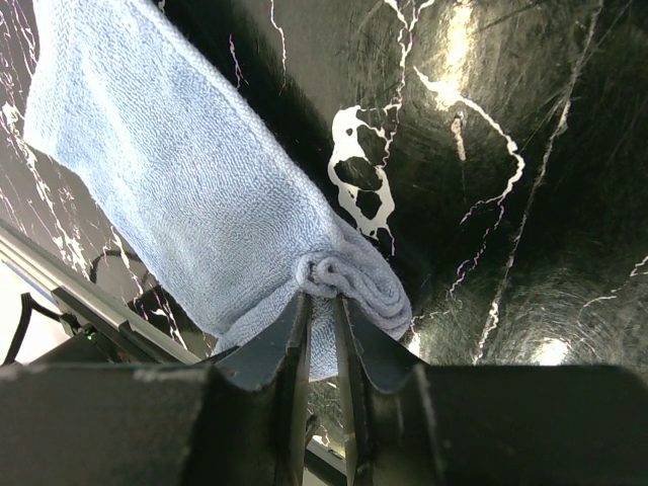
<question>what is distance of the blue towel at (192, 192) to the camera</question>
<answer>16.1 centimetres.</answer>
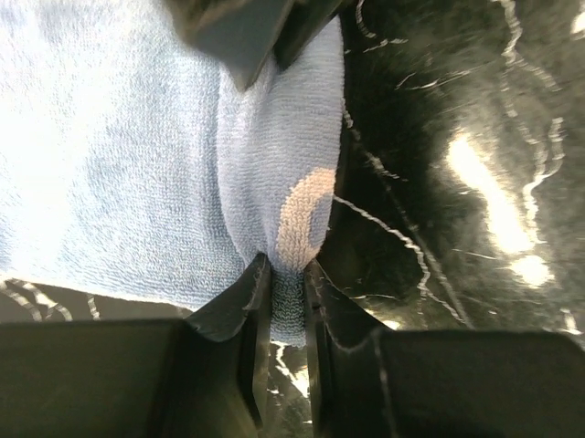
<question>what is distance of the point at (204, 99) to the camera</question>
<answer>13.2 centimetres.</answer>
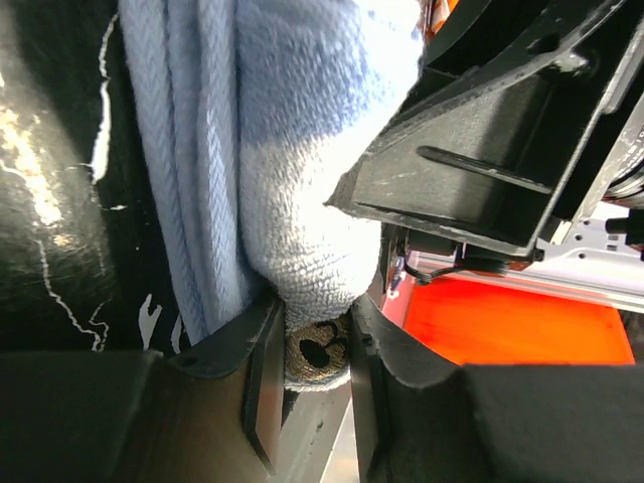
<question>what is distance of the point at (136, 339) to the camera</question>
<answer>9.7 centimetres.</answer>
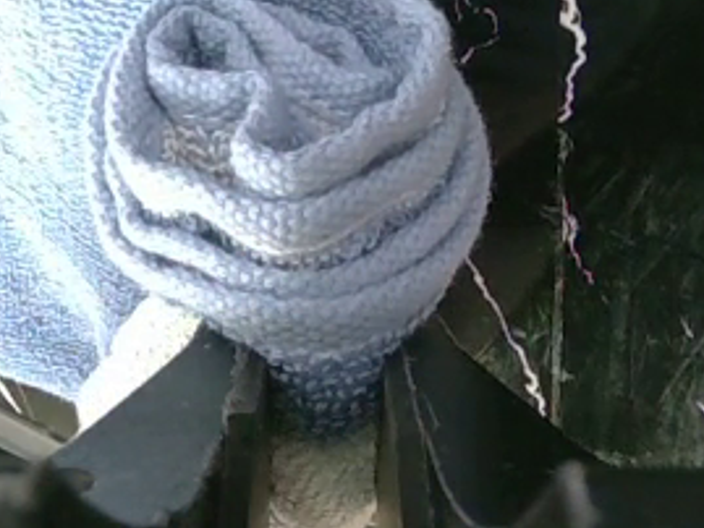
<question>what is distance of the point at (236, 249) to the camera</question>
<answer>11.0 centimetres.</answer>
